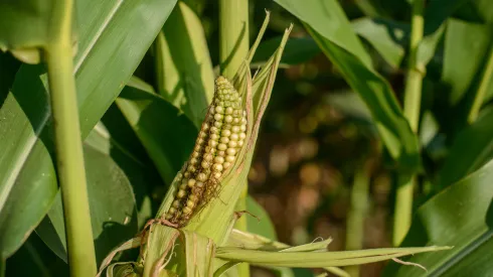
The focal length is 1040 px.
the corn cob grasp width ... 3.9 cm.
